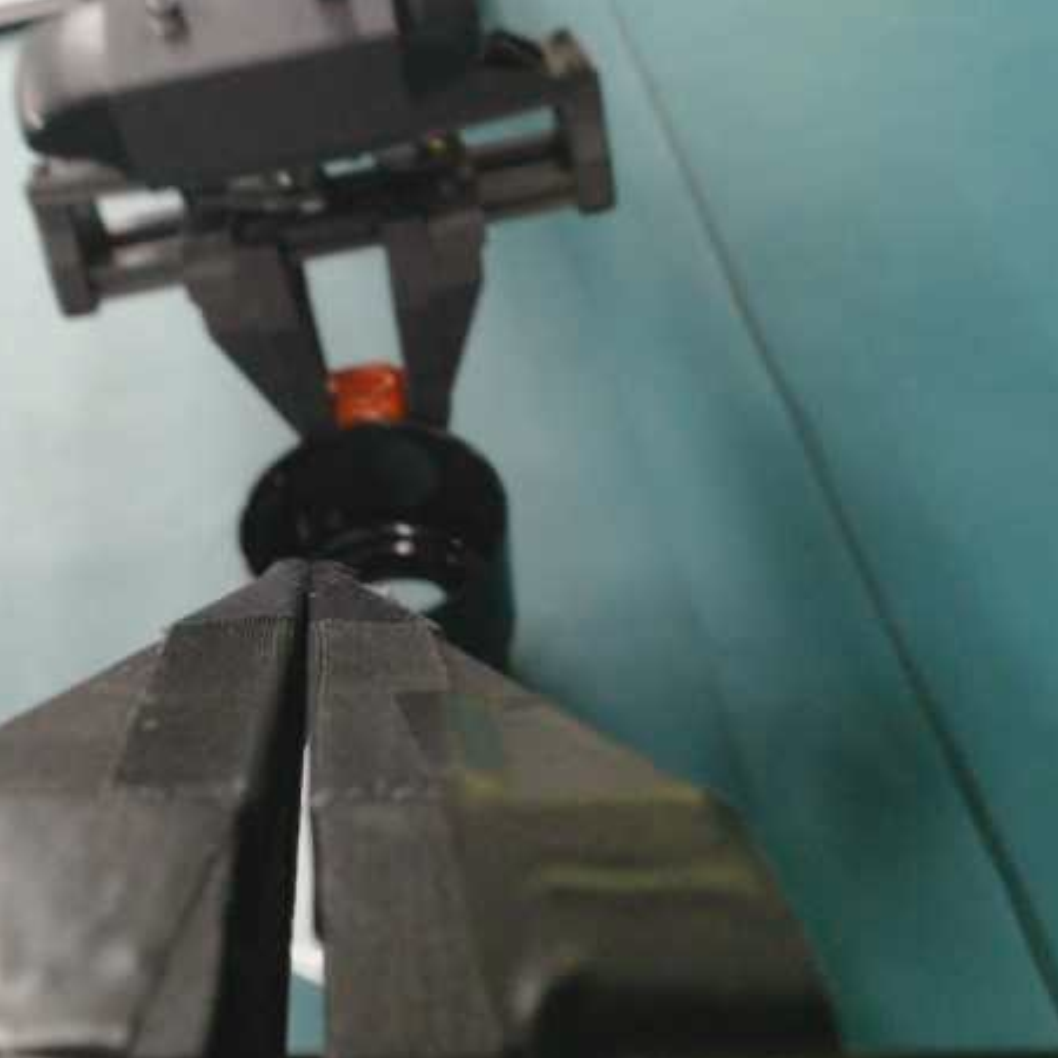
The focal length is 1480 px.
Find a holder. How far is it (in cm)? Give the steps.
Pixel: (377, 520)
Edge pixels: (265, 472), (511, 566)
Apparent size = √((511 − 265)² + (566 − 472)²) = 263 px
Physical size ≈ 7.2 cm
Distance = focal length × physical size / apparent size = 1480 × 7.2 / 263 = 40.5 cm
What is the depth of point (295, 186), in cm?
36.2
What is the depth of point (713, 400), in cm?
50.9
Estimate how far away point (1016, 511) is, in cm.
45.5
